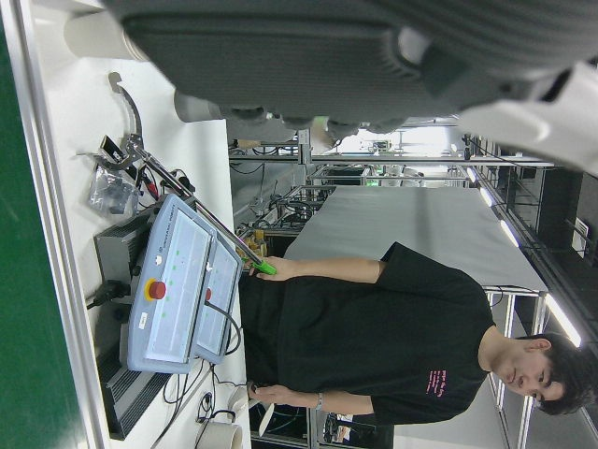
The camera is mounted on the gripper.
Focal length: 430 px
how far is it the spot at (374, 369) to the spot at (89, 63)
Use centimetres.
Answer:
Roughly 100 cm
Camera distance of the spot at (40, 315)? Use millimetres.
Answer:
Roughly 278 mm
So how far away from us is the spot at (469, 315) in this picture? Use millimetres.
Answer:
Roughly 1196 mm
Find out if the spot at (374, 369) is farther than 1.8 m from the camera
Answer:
No
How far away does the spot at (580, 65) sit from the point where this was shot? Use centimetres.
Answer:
Roughly 9 cm
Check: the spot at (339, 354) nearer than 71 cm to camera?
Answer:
No
